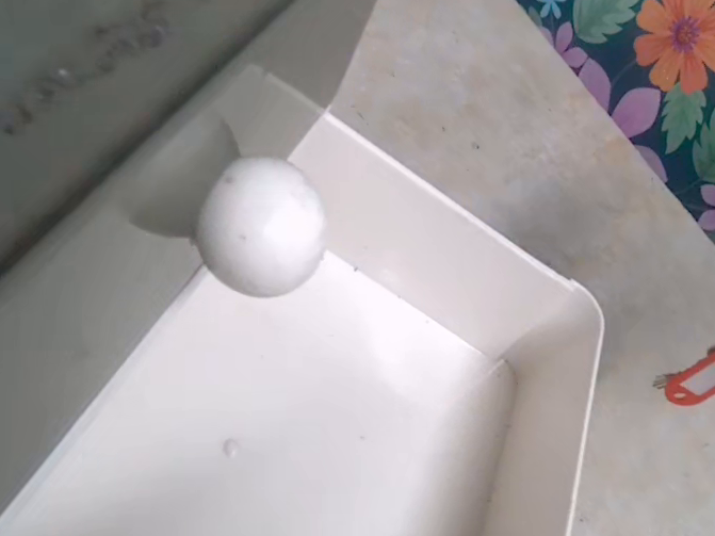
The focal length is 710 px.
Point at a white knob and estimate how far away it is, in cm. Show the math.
Position in the image: (261, 220)
Endpoints: (227, 283), (301, 173)
Apparent size = √((301 − 227)² + (283 − 173)²) = 133 px
Actual size ≈ 2.6 cm
Distance from the camera = focal length × actual size ÷ apparent size = 710 × 2.6 ÷ 133 = 13.9 cm
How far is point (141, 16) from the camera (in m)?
0.127
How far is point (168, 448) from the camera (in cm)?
21.8
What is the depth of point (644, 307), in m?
0.513
